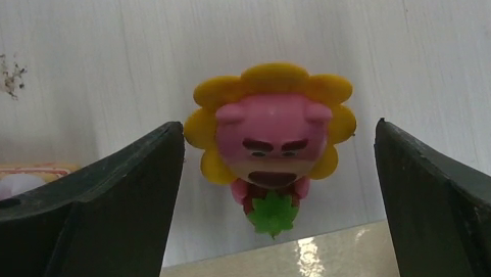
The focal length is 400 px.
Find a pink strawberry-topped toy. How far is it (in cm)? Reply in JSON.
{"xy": [267, 126], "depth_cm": 13.2}
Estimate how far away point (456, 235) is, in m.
0.080
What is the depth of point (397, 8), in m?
0.179
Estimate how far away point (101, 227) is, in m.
0.082
